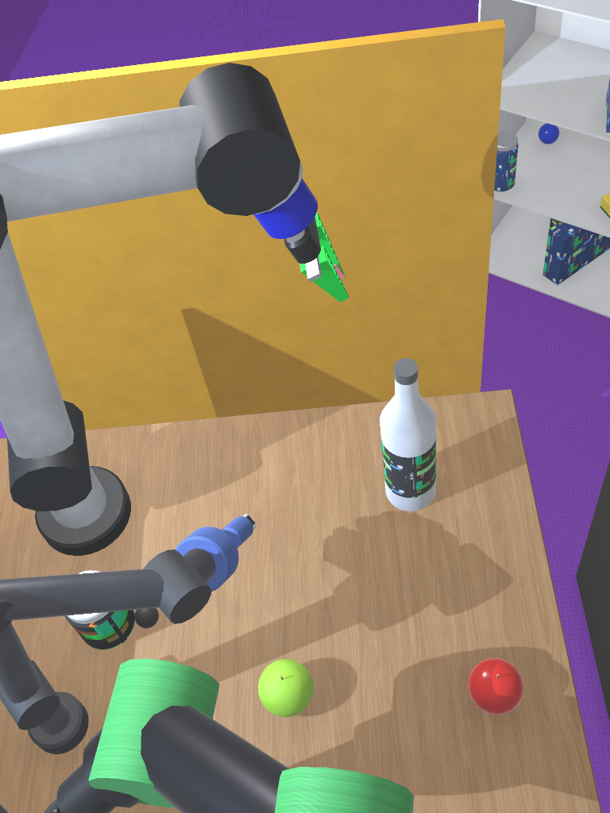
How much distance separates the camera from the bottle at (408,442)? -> 1.22 meters
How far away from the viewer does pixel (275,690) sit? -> 1.17 meters
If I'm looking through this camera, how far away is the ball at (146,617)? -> 1.28 meters
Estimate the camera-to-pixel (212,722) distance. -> 0.88 meters
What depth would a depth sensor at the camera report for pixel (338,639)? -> 1.27 meters
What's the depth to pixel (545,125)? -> 2.48 meters
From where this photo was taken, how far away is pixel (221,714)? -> 1.22 meters
